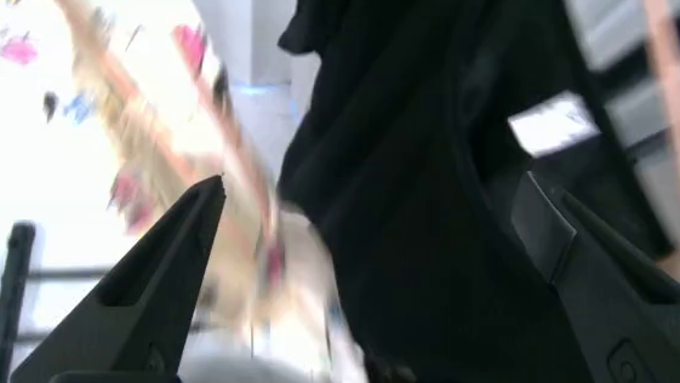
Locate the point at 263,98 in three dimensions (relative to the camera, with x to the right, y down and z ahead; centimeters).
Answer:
(-24.5, -29.8, 127.2)

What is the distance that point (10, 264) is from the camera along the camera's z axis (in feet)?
3.047

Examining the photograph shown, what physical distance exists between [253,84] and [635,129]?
1.293 meters

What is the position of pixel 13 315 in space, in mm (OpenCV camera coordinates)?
(-762, 290, 907)

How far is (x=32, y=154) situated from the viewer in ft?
3.443

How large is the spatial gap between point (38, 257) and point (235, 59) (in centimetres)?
76.0

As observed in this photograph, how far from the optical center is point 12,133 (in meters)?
1.053

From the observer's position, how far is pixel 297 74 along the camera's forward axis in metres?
1.198

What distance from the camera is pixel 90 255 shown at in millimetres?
1006

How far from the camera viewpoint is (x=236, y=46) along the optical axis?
3.875 ft

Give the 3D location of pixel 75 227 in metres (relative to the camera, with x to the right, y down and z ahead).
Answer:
(-0.689, 0.093, 1.019)

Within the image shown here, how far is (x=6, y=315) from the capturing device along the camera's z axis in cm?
89.0

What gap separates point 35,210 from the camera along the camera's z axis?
3.313 feet

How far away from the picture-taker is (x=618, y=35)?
39.19 inches
